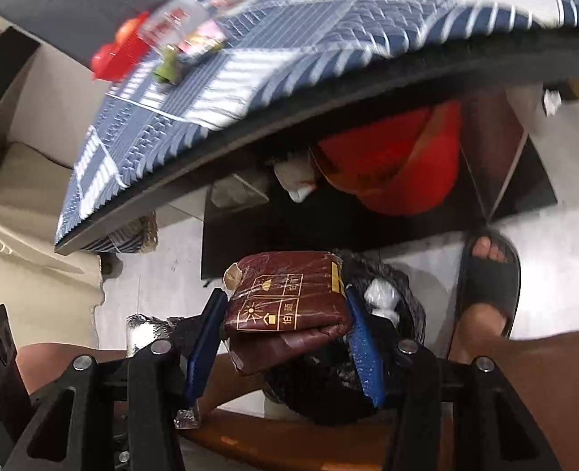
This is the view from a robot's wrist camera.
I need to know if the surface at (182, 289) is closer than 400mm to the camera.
No.
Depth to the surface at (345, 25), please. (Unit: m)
0.15m.
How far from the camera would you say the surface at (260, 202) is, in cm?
65cm.
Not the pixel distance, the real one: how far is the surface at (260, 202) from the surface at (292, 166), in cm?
14cm.
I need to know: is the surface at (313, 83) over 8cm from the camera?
Yes.
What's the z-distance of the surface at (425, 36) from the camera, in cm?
11cm.
